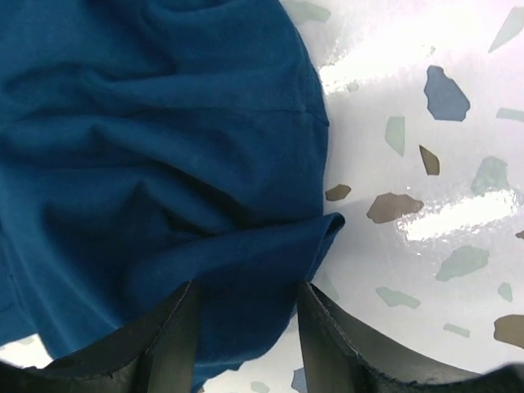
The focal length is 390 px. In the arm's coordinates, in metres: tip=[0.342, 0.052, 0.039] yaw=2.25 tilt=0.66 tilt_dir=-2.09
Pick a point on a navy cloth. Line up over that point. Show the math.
Navy cloth: at (127, 149)
Going straight down, the gripper lands at: (253, 283)
Offset right in the image ≈ -0.055 m
Offset up in the image ≈ 0.052 m
Image right, in the arm's axes = (cos(yaw), sin(yaw)) = (cos(2.25), sin(2.25)) = (-0.628, 0.778)
Image up, in the arm's axes = (-sin(yaw), cos(yaw)) = (-0.778, -0.628)
Move = offset right * image right + offset up * image up = -0.055 * (-0.628, 0.778) + 0.052 * (-0.778, -0.628) = (-0.006, -0.075) m
Goal = tip + move = (0.342, 0.052) + (-0.006, -0.075) = (0.336, -0.023) m
Distance to move = sqrt((-0.006)^2 + (-0.075)^2) = 0.075 m
Lined up to begin with (within 0.02 m)? 0.075 >= 0.02, so no
